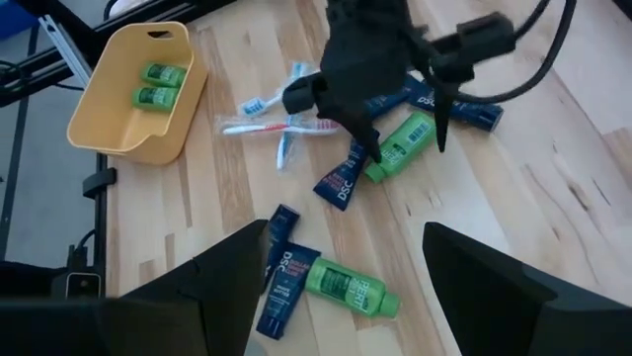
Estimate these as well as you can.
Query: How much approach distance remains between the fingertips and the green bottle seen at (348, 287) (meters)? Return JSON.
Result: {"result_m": 0.170}
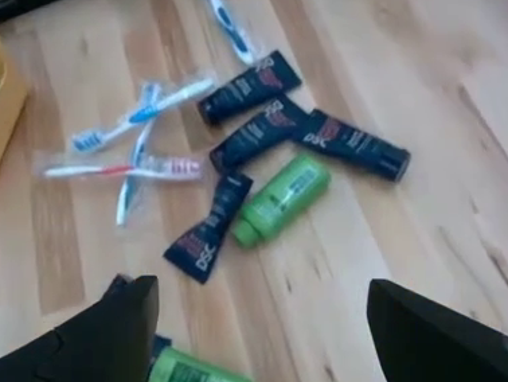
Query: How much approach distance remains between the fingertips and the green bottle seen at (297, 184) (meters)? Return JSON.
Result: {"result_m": 0.265}
